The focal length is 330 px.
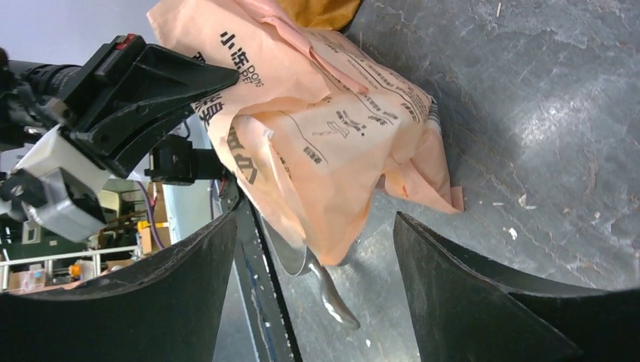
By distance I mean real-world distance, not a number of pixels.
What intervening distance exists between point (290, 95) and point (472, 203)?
6.62 inches

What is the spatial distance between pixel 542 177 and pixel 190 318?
0.23 meters

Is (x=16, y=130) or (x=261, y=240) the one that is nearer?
(x=16, y=130)

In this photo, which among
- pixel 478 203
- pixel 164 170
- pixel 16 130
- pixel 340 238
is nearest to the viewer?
pixel 340 238

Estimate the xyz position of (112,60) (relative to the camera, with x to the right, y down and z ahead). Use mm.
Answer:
(-158, -93, 246)

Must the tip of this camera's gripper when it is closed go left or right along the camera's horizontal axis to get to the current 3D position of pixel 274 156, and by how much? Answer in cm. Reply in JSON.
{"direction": "left", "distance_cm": 2.3}

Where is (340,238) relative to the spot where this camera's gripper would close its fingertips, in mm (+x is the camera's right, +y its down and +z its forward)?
(15, 15, 38)

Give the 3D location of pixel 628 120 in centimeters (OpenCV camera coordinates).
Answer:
(18.0, -3.6, 18.7)

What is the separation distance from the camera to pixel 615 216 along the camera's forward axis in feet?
0.63

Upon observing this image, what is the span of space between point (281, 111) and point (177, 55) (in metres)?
0.12

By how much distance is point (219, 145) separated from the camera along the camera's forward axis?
21.1 centimetres

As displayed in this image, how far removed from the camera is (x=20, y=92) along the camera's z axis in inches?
9.92

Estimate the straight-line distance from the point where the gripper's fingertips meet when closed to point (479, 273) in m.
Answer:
0.08

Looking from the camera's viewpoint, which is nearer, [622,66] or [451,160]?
[622,66]

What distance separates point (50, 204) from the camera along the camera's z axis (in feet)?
0.70

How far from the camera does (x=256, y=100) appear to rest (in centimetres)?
23.4

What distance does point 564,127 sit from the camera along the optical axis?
0.21m

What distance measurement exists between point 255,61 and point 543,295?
0.26 meters

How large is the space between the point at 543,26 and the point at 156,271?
27.2cm

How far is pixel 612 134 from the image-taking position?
0.19 metres

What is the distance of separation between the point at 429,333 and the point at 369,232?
0.25m

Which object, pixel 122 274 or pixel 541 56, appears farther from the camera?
pixel 541 56

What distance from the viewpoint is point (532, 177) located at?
227 mm

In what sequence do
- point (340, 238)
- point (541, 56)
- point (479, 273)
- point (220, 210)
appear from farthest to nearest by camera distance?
point (220, 210) > point (541, 56) > point (340, 238) > point (479, 273)

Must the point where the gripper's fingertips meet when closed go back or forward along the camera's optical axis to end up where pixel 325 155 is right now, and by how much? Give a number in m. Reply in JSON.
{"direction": "forward", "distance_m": 0.040}

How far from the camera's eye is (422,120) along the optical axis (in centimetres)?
22.9

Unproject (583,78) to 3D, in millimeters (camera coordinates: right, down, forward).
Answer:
(167, -66, 204)
